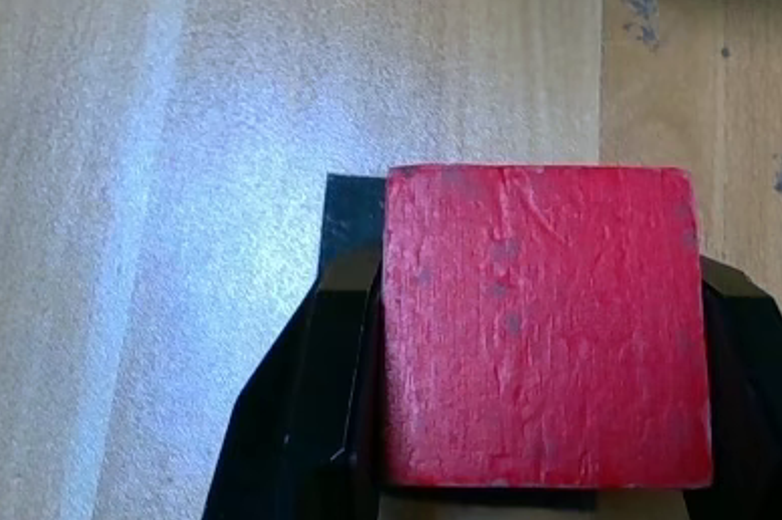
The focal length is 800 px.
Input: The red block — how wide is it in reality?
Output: approximately 1.6 inches
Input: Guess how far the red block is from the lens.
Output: approximately 4.0 inches
